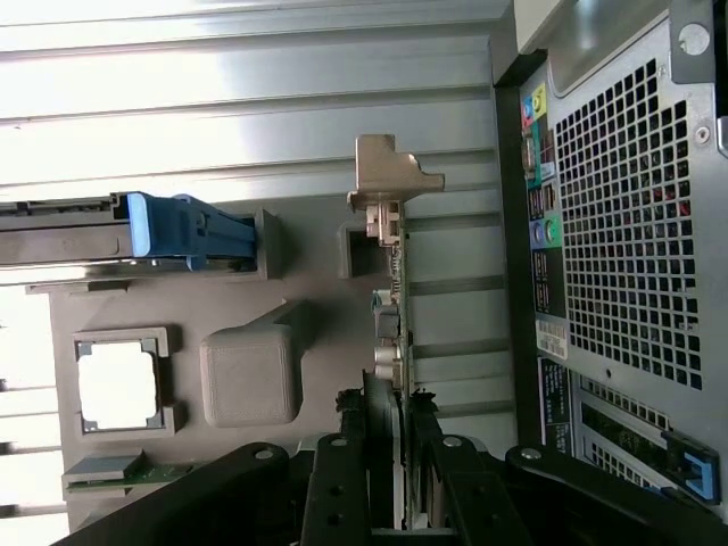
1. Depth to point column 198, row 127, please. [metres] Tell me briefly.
It's about 0.274 meters away.
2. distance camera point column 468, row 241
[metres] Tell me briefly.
0.279 meters from the camera.
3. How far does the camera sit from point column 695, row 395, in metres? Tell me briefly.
Its depth is about 0.143 meters.
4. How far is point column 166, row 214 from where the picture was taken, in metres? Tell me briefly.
Roughly 0.120 meters.
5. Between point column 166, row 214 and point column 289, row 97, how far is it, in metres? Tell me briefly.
About 0.180 meters.
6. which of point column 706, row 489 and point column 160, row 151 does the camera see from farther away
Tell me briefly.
It's point column 160, row 151.
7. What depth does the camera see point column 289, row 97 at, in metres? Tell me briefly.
Depth: 0.274 meters.
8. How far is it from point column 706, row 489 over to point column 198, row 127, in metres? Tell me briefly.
approx 0.295 meters
